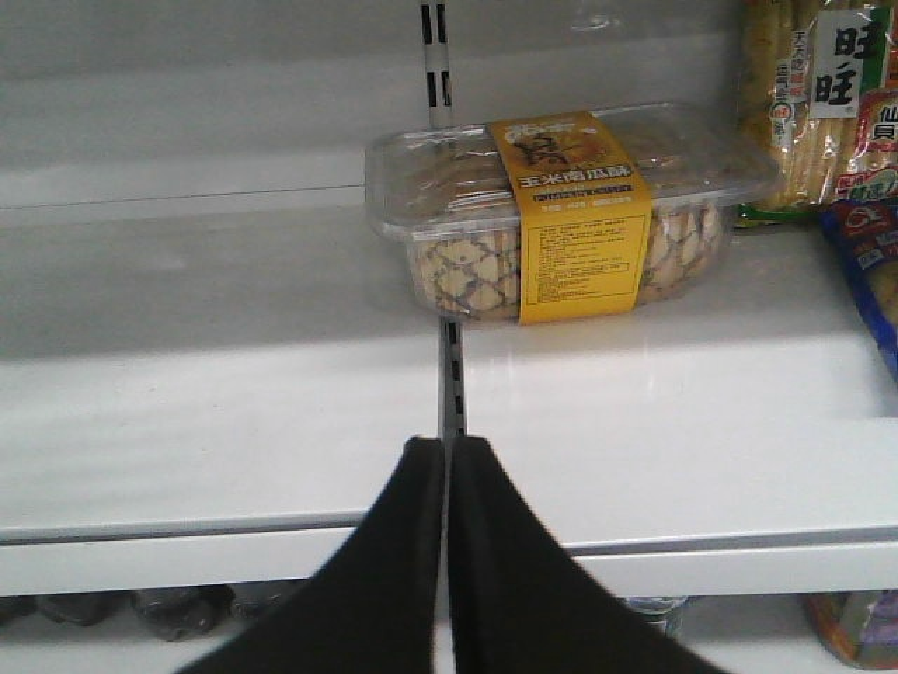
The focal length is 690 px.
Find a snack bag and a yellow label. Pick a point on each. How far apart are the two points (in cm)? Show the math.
Snack bag: at (818, 83), depth ≈ 47.0 cm
Yellow label: at (581, 193), depth ≈ 38.8 cm
Difference in the image plane ≈ 19.5 cm
Depth difference = 47.0 − 38.8 = 8.2 cm
Straight-line distance = √(difference in the image plane² + depth difference²) = √(19.5² + 8.2²) = 21.2 cm
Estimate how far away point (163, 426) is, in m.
0.40
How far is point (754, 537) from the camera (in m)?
0.30
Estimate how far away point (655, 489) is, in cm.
32.4
